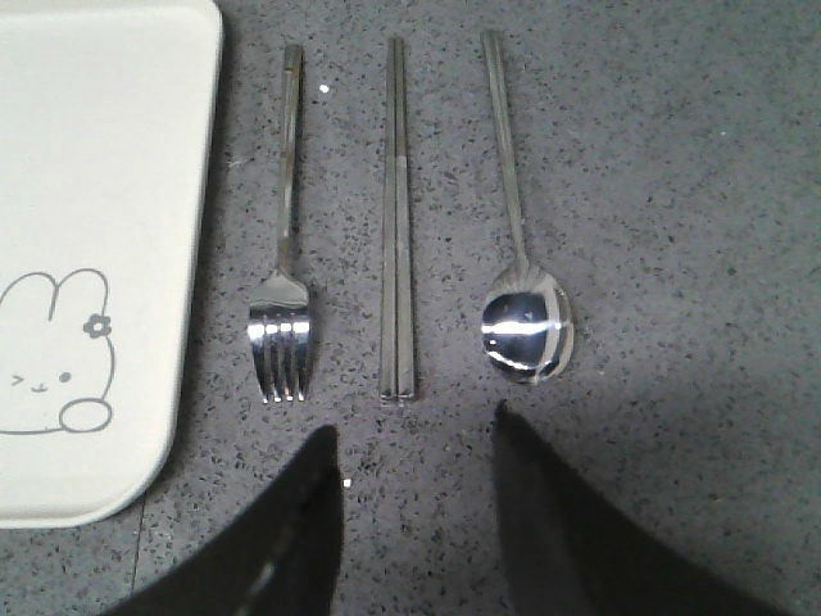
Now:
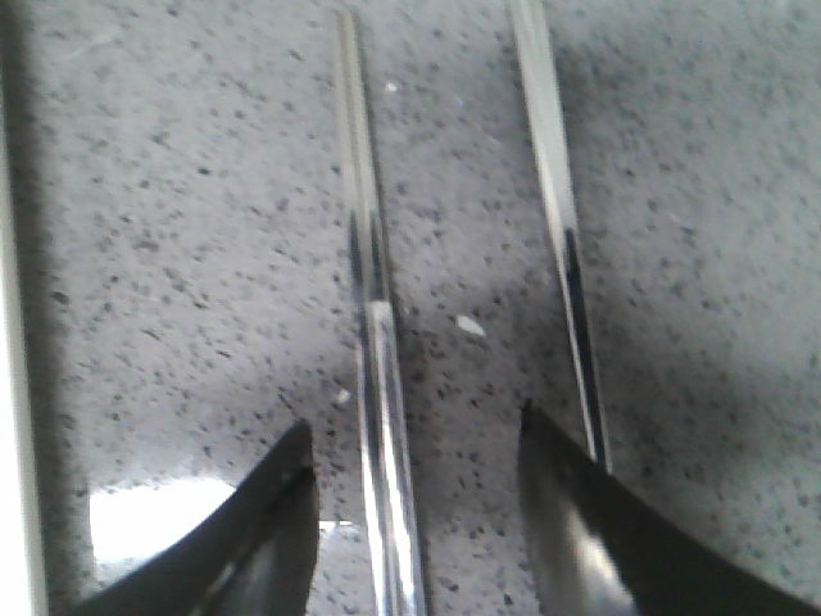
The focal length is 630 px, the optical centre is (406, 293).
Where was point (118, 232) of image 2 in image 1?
[267, 125]
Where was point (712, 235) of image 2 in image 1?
[589, 139]
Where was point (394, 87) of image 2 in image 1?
[419, 70]
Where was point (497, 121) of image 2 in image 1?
[472, 85]
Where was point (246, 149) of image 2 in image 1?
[339, 93]
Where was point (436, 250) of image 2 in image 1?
[435, 140]
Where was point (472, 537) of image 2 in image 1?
[444, 280]
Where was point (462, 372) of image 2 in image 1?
[444, 197]
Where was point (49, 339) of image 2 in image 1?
[222, 170]
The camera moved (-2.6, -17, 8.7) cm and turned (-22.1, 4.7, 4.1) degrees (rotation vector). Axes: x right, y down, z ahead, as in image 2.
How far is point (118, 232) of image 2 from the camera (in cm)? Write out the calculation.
Match in image 1: (267, 125)
Lens distortion: small
Corrected for the turn = (267, 125) rotated by (22.1, -4.7, -4.1) degrees = (151, -175)
Disparity in y = -175 - 232 = -407 px
Pixels from centre = -175 - 293 = -468 px
Depth = (focal length × move down - pixels from centre × move ahead) / disparity = (630 × (-17) - (-468) × 8.7) / (-407) = (-10710 - (-4071.6)) / (-407) = -6638.4 / (-407) = 16.3 cm
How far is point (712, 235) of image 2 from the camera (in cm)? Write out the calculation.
Match in image 1: (589, 139)
Lens distortion: small
Corrected for the turn = (589, 139) rotated by (22.1, -4.7, -4.1) degrees = (541, -169)
Disparity in y = -169 - 235 = -404 px
Pixels from centre = -169 - 293 = -462 px
Depth = (focal length × move down - pixels from centre × move ahead) / disparity = (630 × (-17) - (-462) × 8.7) / (-404) = (-10710 - (-4019.4)) / (-404) = -6690.6 / (-404) = 16.6 cm
